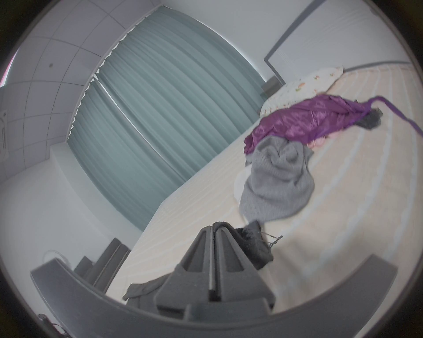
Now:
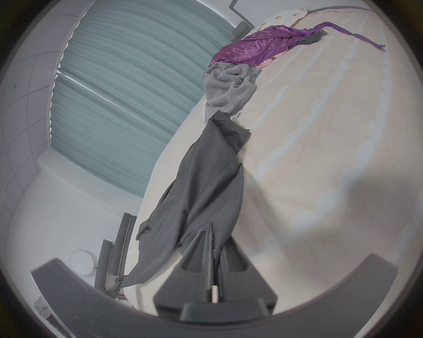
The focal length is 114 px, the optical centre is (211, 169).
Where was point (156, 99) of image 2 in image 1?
[179, 139]
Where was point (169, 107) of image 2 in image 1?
[189, 150]
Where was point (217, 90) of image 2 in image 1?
[268, 177]
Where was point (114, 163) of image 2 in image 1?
[121, 186]
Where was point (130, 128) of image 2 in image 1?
[146, 159]
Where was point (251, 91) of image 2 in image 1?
[310, 192]
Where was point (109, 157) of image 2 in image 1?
[118, 178]
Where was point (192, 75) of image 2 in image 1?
[218, 123]
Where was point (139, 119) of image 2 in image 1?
[157, 153]
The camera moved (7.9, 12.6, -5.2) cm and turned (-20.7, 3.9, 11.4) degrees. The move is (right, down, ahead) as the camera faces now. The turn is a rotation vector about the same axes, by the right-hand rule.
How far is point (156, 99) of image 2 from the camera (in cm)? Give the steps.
Same point in image 1: (179, 139)
Lens distortion: too large to triangulate
Estimated depth ~ 122.6 cm
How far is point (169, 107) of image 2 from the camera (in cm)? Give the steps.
Same point in image 1: (189, 150)
Lens distortion: too large to triangulate
Estimated depth ~ 131.8 cm
